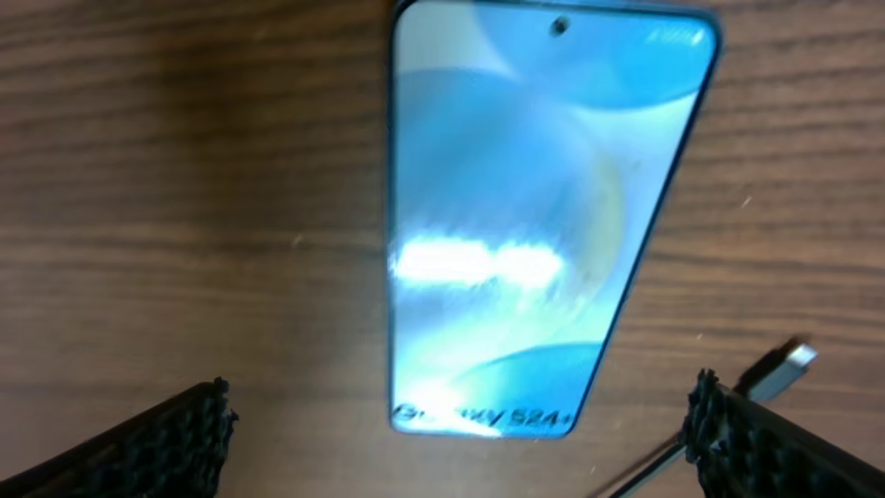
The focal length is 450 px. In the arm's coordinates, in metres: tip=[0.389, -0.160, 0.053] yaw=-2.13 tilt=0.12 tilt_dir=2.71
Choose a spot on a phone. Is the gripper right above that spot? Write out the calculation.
Phone: at (548, 91)
Where the gripper would land: (438, 273)
Gap right in the image ≈ 0.026 m
Gap up in the image ≈ 0.055 m
Image right, in the arm's axes = (cos(yaw), sin(yaw)) = (cos(-2.13), sin(-2.13)) = (-0.531, -0.848)
Image up, in the arm's axes = (-sin(yaw), cos(yaw)) = (0.848, -0.531)
Move = gap right × image right + gap up × image up = 0.026 × (-0.531, -0.848) + 0.055 × (0.848, -0.531) = (0.033, -0.051) m
Goal = tip + move = (0.389, -0.160) + (0.033, -0.051) = (0.422, -0.211) m
Length of the move = √(0.033² + (-0.051)²) = 0.061 m
Lined up (within 0.02 m)? 0.061 ≥ 0.02, so no
